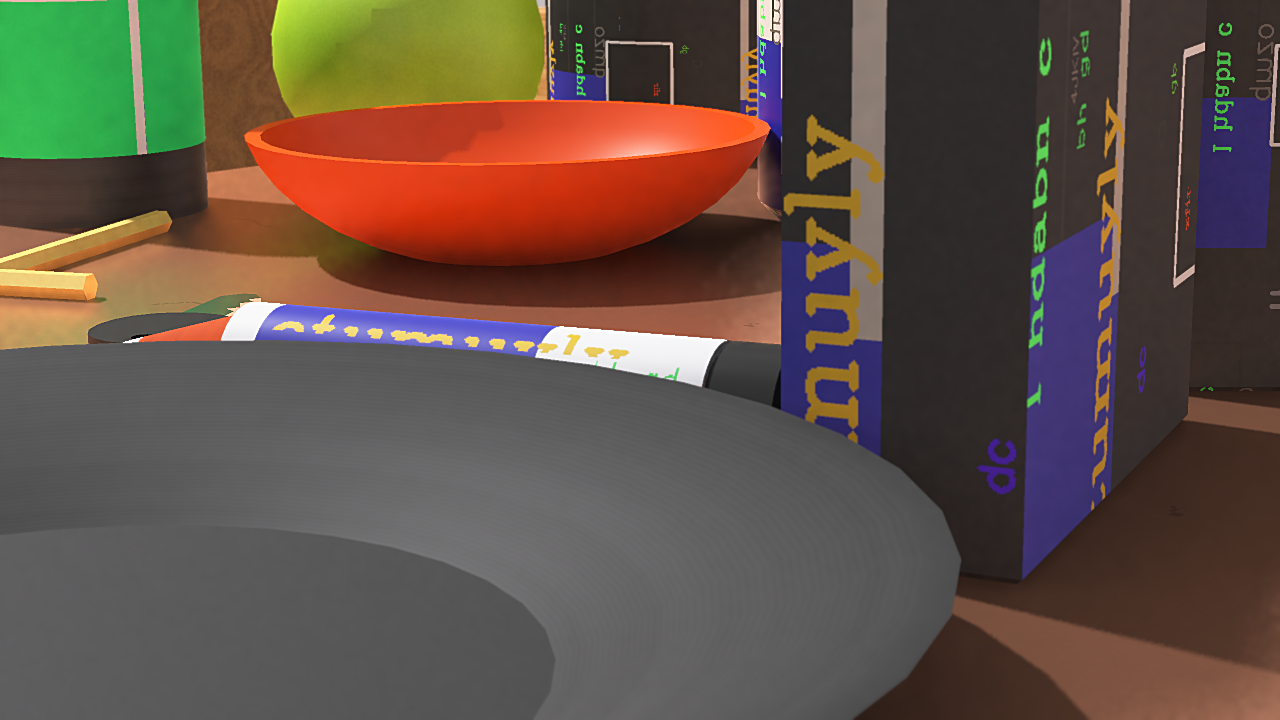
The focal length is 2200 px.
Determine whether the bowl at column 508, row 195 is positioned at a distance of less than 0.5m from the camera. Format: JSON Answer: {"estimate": true}
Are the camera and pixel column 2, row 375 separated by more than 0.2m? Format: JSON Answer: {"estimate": true}
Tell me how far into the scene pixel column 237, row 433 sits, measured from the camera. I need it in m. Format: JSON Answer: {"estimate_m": 0.259}
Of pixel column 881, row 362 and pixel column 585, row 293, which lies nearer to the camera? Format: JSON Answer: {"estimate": "pixel column 881, row 362"}
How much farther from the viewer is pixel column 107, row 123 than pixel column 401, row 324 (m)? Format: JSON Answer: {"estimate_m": 0.178}
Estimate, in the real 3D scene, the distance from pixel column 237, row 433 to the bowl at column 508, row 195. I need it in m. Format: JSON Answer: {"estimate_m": 0.141}
